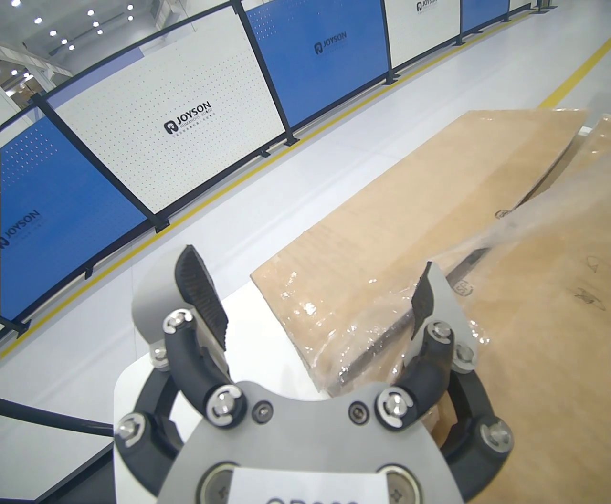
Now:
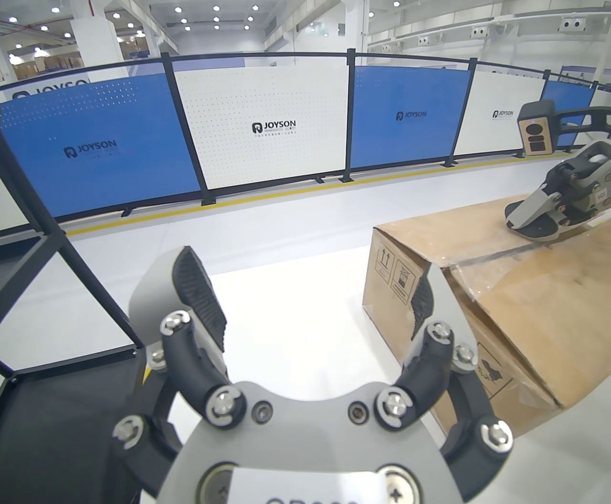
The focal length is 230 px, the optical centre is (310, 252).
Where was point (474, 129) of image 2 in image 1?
[403, 31]
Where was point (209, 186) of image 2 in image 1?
[153, 210]
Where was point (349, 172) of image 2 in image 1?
[291, 131]
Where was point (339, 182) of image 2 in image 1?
[286, 147]
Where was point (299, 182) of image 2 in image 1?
[245, 165]
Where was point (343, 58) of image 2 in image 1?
[229, 8]
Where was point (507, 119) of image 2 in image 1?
[433, 7]
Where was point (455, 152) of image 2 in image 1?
[393, 65]
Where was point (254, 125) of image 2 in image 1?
[166, 125]
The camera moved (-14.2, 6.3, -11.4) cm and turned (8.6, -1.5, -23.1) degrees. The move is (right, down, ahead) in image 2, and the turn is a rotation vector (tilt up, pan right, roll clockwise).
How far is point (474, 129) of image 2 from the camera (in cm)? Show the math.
Match in image 1: (403, 31)
Lens distortion: too large to triangulate
Depth by eye ~ 267.6 cm
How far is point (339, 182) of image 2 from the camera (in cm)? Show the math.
Match in image 1: (286, 147)
Lens distortion: small
With the camera's turn undone = (286, 147) rotated by (-8.6, 1.5, 23.1) degrees = (327, 186)
Shift in x = 327 - 339 = -12 px
Pixels from centre = 327 - 310 = 17 px
Depth = (focal length * move right - pixels from centre * move ahead) / shift = (230 * (-14.2) - 17 * (-11.4)) / (-12) = (-3266 - (-193.8)) / (-12) = -3072.2 / (-12) = 256.0 cm
